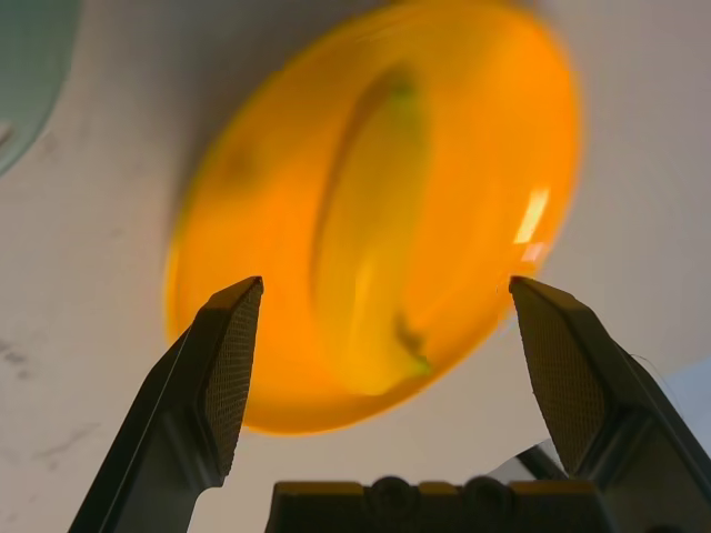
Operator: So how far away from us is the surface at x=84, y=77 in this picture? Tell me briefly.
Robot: About 10.9 cm.
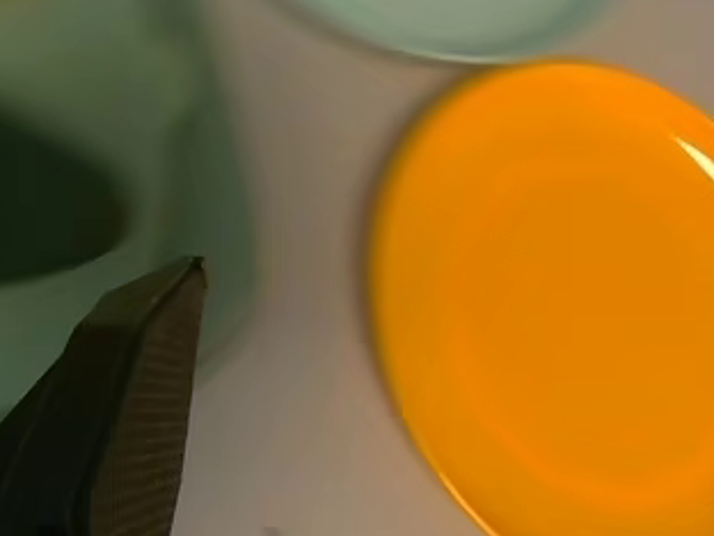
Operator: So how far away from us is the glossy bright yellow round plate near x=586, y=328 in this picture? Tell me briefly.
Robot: About 31.7 cm.
